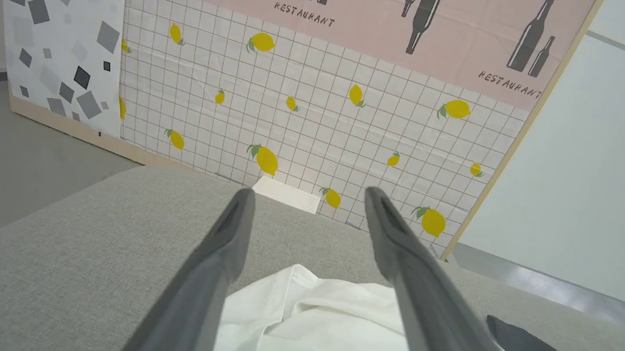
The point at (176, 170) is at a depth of forty-four centimetres.
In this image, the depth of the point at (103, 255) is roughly twenty-five centimetres.
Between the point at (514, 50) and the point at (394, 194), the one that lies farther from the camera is the point at (394, 194).
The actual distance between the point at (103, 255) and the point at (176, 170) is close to twenty centimetres.
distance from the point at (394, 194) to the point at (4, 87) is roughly one hundred eighty-two centimetres
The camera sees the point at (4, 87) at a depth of one hundred twenty-one centimetres.
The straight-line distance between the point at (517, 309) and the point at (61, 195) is one hundred eight centimetres.
